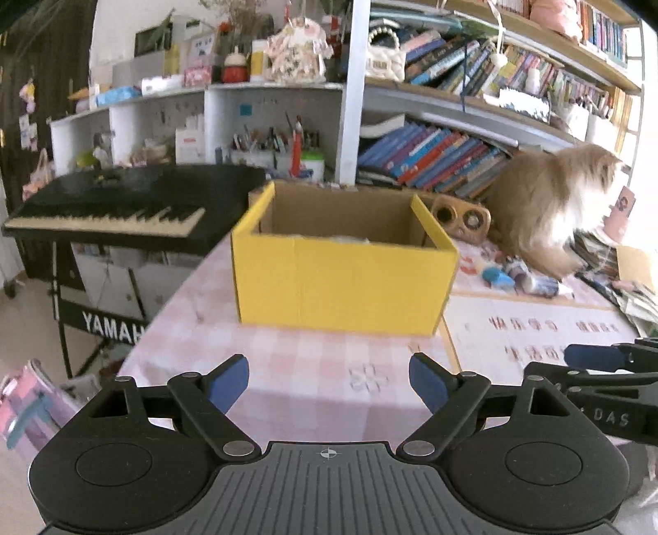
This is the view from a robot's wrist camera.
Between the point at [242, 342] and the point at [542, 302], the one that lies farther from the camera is the point at [542, 302].
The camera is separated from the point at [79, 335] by 113.7 centimetres.
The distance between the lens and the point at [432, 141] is 74.0 centimetres.
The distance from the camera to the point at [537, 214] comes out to 55.0 centimetres.
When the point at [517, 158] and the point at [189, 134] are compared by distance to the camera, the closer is the point at [517, 158].
